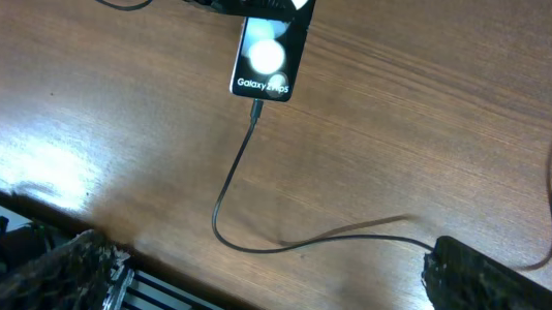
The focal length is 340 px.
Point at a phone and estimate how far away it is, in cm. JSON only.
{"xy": [270, 52], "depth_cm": 32.8}
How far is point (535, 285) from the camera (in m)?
0.065
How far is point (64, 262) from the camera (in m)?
0.075
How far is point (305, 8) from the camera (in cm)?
32.5
